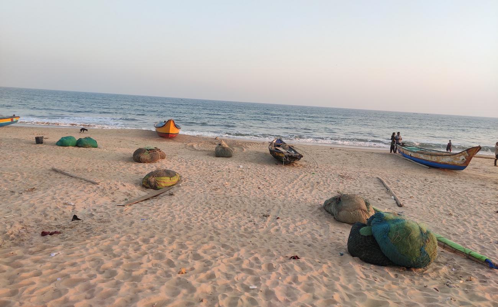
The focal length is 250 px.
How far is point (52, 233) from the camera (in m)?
4.699
